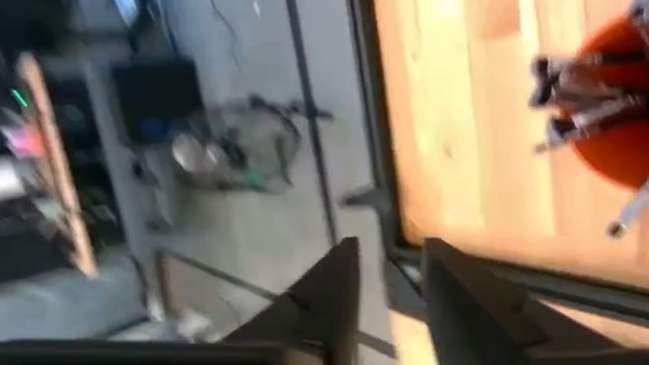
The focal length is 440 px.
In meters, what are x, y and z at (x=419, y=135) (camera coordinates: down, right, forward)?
(-0.045, 0.092, 0.417)

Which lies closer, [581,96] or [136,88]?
[581,96]

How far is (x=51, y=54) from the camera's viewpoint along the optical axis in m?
2.88

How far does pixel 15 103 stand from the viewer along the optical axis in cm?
272.0

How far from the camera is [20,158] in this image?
2.53 m

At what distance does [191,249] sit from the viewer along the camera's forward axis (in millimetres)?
3530

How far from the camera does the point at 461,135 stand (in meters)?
0.38

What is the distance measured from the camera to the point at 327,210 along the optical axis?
6.588 feet

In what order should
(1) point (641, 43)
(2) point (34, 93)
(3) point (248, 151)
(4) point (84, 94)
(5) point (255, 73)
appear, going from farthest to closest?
(4) point (84, 94)
(2) point (34, 93)
(5) point (255, 73)
(3) point (248, 151)
(1) point (641, 43)

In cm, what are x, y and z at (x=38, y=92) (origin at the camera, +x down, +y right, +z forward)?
(-48.5, -153.5, 240.8)

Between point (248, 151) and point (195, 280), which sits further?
point (195, 280)

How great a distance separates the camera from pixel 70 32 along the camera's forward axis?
9.788ft

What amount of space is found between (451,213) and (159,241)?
2853 millimetres

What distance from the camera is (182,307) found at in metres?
3.69

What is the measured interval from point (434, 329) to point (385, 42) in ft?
1.22

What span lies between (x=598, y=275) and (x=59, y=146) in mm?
2736

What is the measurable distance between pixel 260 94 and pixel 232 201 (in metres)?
0.82
